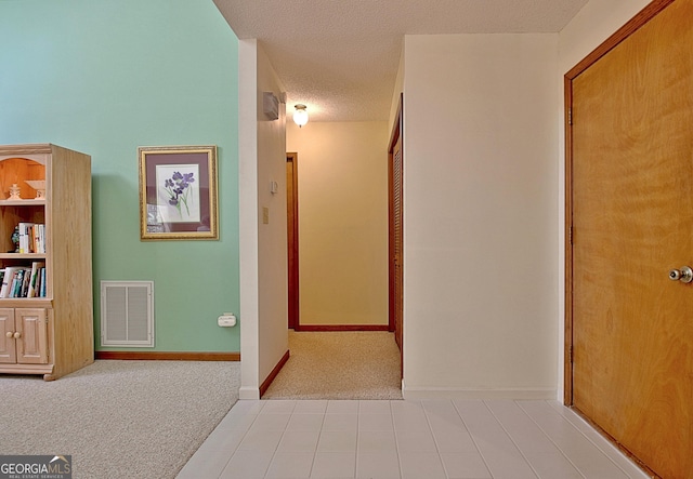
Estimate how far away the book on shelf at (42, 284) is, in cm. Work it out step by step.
Edges: (41, 267), (42, 297)
Real size ≈ 24.2 cm
Size in pixels = √((42 − 41)² + (297 − 267)²) = 30 px
Focal length ≈ 420 px
Depth = focal length × real size / size in pixels = 420 × 24.2 / 30 = 338.8 cm
